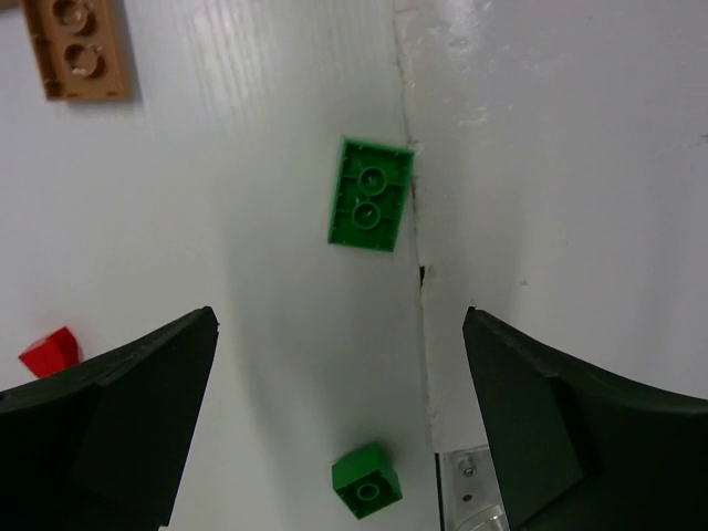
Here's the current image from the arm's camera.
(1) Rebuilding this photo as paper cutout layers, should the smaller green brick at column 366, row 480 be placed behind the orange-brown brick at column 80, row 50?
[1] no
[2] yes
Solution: 2
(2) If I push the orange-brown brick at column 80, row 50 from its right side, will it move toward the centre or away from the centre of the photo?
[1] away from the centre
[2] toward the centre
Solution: 1
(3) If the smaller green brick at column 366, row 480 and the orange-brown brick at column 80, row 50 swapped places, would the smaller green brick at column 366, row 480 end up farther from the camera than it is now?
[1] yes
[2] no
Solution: 2
